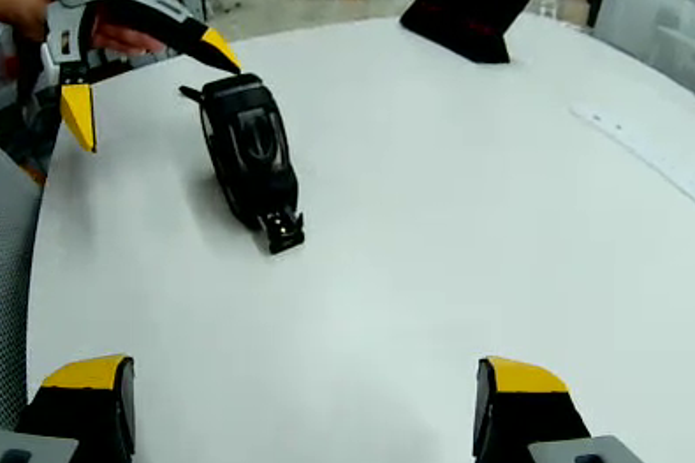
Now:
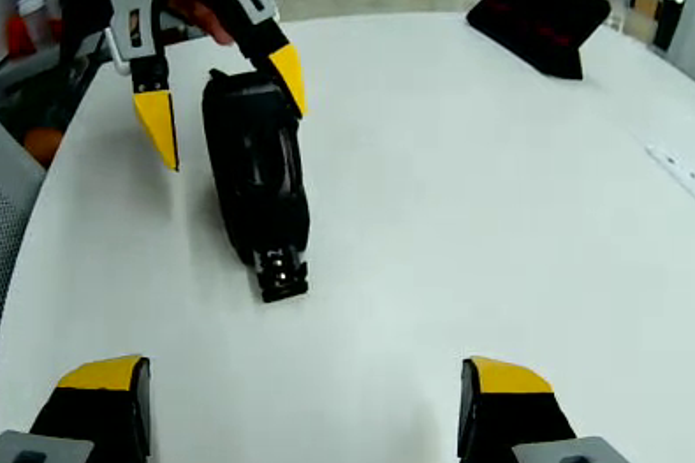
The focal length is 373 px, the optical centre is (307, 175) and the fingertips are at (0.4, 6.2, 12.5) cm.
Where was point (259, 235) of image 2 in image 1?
[259, 203]
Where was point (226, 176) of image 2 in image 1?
[226, 158]
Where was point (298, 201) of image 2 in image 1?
[287, 170]
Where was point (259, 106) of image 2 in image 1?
[250, 98]
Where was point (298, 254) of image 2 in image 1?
[293, 213]
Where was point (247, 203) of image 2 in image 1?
[247, 175]
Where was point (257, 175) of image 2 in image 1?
[259, 146]
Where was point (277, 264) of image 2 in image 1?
[277, 223]
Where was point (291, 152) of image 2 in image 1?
[280, 131]
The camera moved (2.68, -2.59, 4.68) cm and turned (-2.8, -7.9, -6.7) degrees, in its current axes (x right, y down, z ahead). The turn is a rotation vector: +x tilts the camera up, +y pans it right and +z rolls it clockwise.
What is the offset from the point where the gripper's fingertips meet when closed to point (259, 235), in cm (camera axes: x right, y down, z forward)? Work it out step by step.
Same point in image 1: (259, 203)
Lens distortion: small
With the camera's turn undone = (259, 203) rotated by (2.8, 7.9, 6.7) degrees = (309, 182)
Shift in y = 182 − 235 = -53 px
Pixels from centre = 182 − 175 = 7 px
Depth = (focal length × move down − pixels from centre × move ahead) / shift = (373 × (-2.59) − 7 × 4.68) / (-53) = (-966.07 − 32.76) / (-53) = -998.83 / (-53) = 18.8 cm
Right of the camera = (x − centre x) × depth / focal length = (259 − 307) × 18.8 / 373 = -2.4 cm
Down from the camera = (y − centre y) × depth / focal length = (235 − 175) × 18.8 / 373 = 3.0 cm
Offset = (right, down, depth) − fingertips = (-2.4, 3.0, 18.8) − (0.4, 6.2, 12.5) = (-2.8, -3.2, 6.3) cm
Is that point where the fingertips would close? no
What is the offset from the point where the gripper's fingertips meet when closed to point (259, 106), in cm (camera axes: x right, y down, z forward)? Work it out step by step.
Same point in image 1: (250, 98)
Lens distortion: small
With the camera's turn undone = (250, 98) rotated by (2.8, 7.9, 6.7) degrees = (312, 76)
Shift in x = 312 − 259 = 53 px
Pixels from centre = 312 − 307 = 5 px
Depth = (focal length × move right − pixels from centre × move ahead) / shift = (373 × 2.68 − 5 × 4.68) / 53 = (999.64 − 23.4) / 53 = 976.24 / 53 = 18.4 cm
Right of the camera = (x − centre x) × depth / focal length = (259 − 307) × 18.4 / 373 = -2.4 cm
Down from the camera = (y − centre y) × depth / focal length = (106 − 175) × 18.4 / 373 = -3.4 cm
Offset = (right, down, depth) − fingertips = (-2.4, -3.4, 18.4) − (0.4, 6.2, 12.5) = (-2.8, -9.6, 5.9) cm
Is that point where the fingertips would close? no
